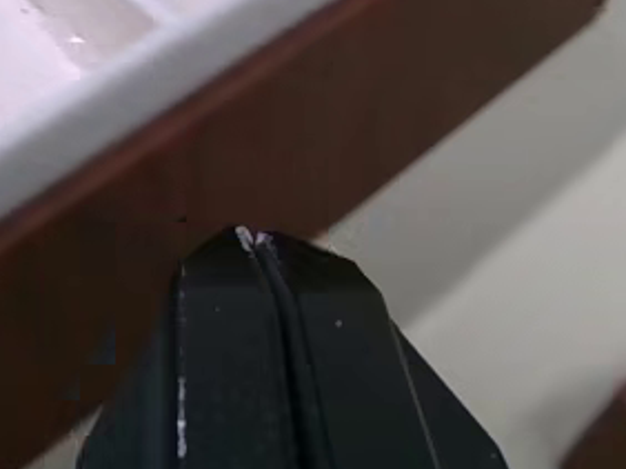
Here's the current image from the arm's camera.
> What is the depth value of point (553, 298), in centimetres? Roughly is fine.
15
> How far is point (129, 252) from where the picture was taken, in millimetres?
106
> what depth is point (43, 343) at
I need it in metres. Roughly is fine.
0.11
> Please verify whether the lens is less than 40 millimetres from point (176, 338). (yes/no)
No.
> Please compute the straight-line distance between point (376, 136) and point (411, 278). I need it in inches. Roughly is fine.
1
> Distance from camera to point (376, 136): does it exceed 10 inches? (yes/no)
No.
